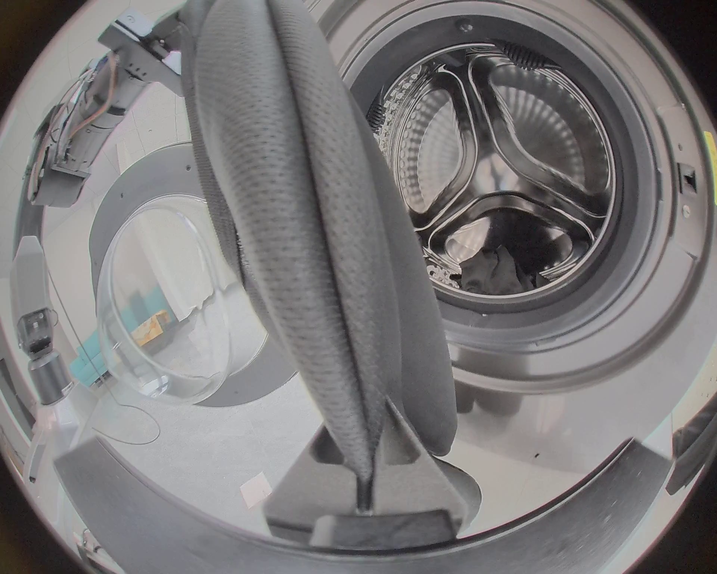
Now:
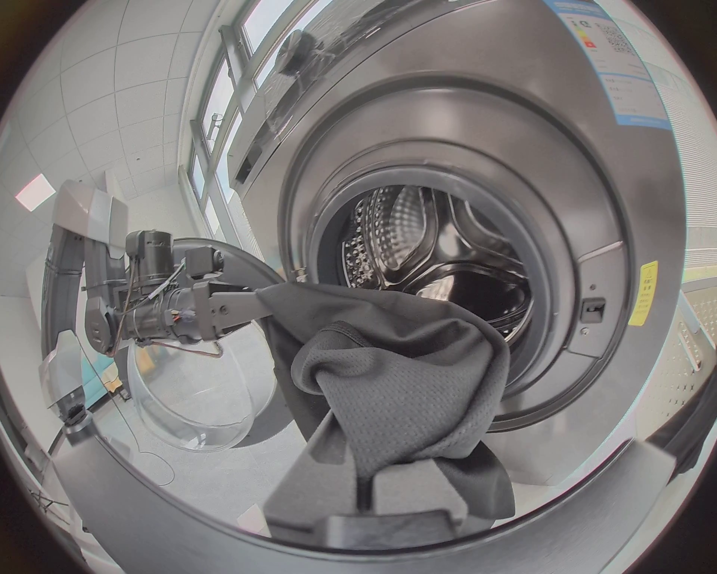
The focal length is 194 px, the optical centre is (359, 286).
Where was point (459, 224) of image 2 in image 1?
[502, 149]
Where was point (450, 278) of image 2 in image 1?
[487, 220]
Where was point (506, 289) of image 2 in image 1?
[551, 236]
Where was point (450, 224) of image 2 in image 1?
[492, 150]
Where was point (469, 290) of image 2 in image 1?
[506, 236]
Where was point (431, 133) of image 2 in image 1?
out of view
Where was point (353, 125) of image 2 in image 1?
out of view
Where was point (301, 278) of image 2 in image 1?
hidden
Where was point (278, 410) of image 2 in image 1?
[272, 361]
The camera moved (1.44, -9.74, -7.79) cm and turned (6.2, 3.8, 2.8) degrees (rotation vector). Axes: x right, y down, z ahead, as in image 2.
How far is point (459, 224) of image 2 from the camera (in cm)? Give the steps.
Match in image 1: (502, 149)
Lens distortion: too large to triangulate
Estimated depth ≈ 37.8 cm
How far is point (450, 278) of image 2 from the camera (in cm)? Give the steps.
Match in image 1: (487, 220)
Lens distortion: too large to triangulate
Estimated depth ≈ 46.7 cm
